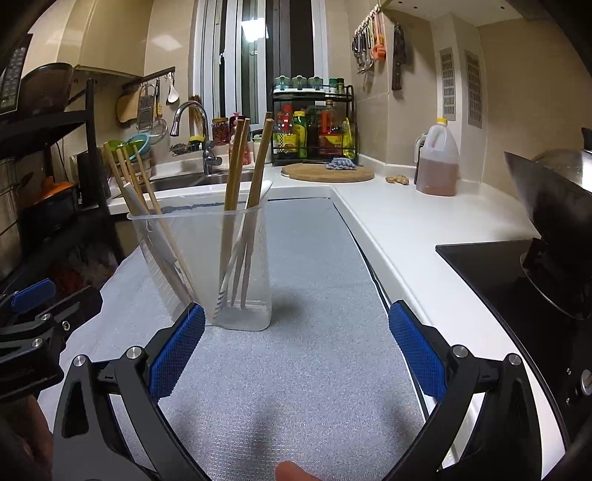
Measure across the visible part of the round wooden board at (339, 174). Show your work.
Actual size ≈ 34.0 cm
Edge pixels: (281, 171), (374, 176)
Size in pixels = sqrt((374 - 281)^2 + (176 - 171)^2) = 93 px
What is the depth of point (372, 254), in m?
0.344
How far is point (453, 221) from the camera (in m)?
0.416
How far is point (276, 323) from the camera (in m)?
0.271
